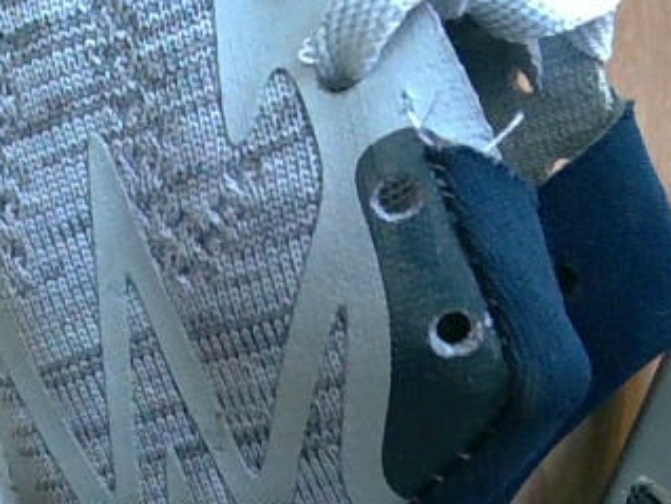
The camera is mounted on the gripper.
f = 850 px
Tell me the distance from the viewpoint to the surface at (288,443). In centimetres, please. No need to be exact.

About 10 centimetres from the camera.

Let me know whether the surface at (298,254) is farther from the camera than 20 centimetres. Answer yes or no.

No.

What's the distance from my viewpoint to the surface at (136,17)? In centimetres, please. No need to be exact.

Roughly 10 centimetres from the viewpoint.

I'd like the distance from the camera to the surface at (207,22). In centimetres, please. No need to be exact.

Approximately 9 centimetres.

Check which of the surface at (570,273) and the surface at (125,285) is farther from the camera.

The surface at (570,273) is the farther one.

Distance of the surface at (437,243) from the lens? In centimetres, please. No need to be exact.

It's roughly 9 centimetres from the lens.

From the surface at (570,273), how far is the surface at (437,243)? In centimetres, please. No need to be exact.

Just about 4 centimetres.

